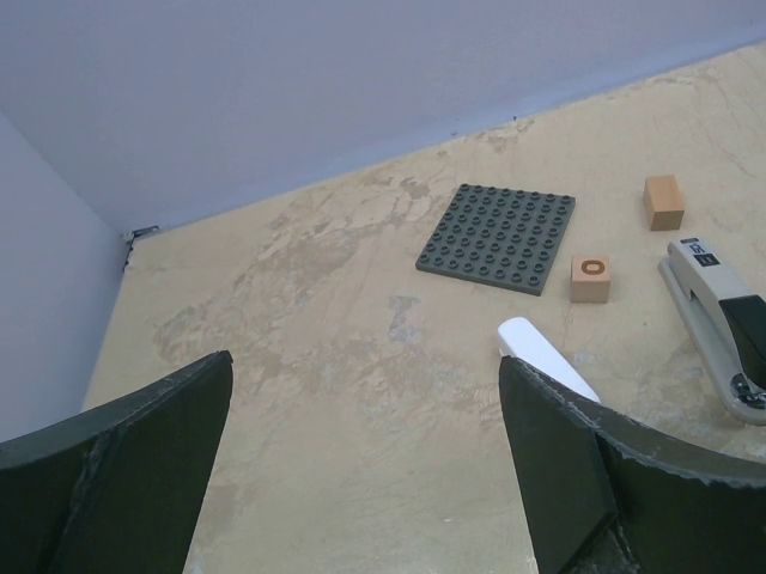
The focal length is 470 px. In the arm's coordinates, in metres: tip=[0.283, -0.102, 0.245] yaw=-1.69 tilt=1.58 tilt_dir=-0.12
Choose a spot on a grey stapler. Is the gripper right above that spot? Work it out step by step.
Grey stapler: at (722, 313)
Going straight down, the gripper lands at: (467, 548)
Gap right in the picture ~ 0.200 m
Gap up in the picture ~ 0.121 m
Picture right, in the arm's axes = (cos(yaw), sin(yaw)) = (cos(-1.69), sin(-1.69)) = (-0.119, -0.993)
Picture up, in the arm's axes = (-sin(yaw), cos(yaw)) = (0.993, -0.119)
Move = gap right * picture right + gap up * picture up = 0.200 * (-0.119, -0.993) + 0.121 * (0.993, -0.119) = (0.096, -0.213) m
Goal = tip + move = (0.283, -0.102) + (0.096, -0.213) = (0.379, -0.315) m
Length of the move = sqrt(0.096**2 + (-0.213)**2) = 0.234 m
Lined up (within 0.02 m)? 0.234 >= 0.02, so no
